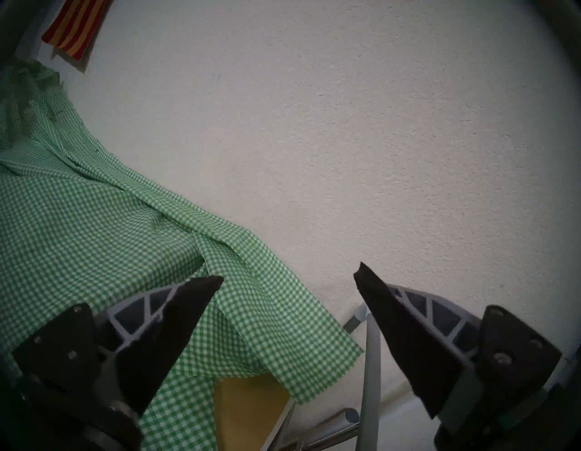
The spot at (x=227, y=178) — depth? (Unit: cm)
about 29.8 centimeters

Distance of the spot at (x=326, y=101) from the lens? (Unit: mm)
about 238 millimeters

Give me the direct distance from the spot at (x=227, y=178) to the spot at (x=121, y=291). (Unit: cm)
about 18.4 centimeters

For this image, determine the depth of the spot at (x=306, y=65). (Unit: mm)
about 232 millimeters

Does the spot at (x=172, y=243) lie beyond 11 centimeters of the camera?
yes

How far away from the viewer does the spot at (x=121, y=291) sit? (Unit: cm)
about 17.4 centimeters

